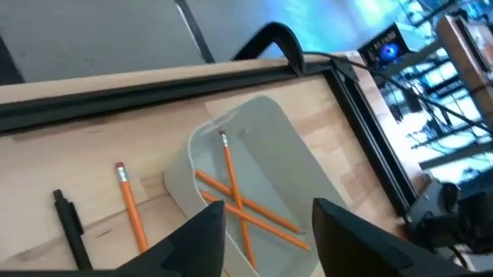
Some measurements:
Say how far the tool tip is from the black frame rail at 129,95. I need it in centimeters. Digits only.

24.3

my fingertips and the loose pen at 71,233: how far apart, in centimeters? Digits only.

20.2

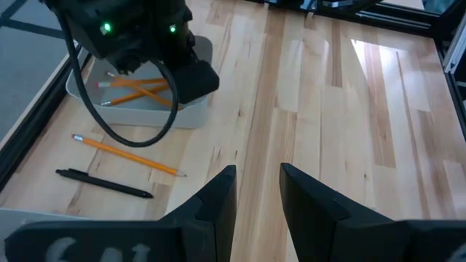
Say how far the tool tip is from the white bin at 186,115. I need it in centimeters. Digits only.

26.6

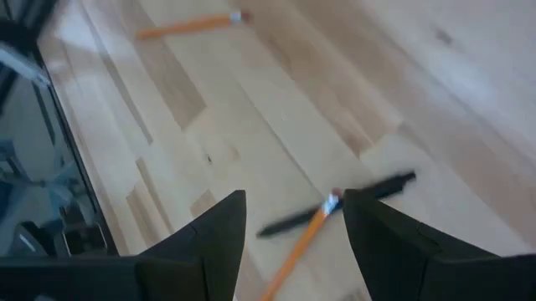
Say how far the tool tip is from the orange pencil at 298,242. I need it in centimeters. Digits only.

13.5

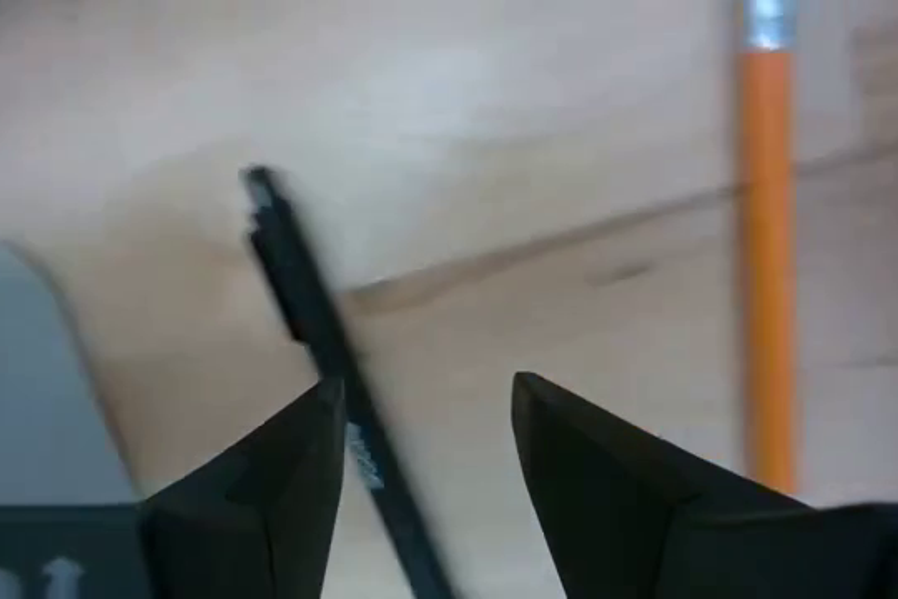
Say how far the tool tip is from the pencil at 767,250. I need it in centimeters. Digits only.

7.7

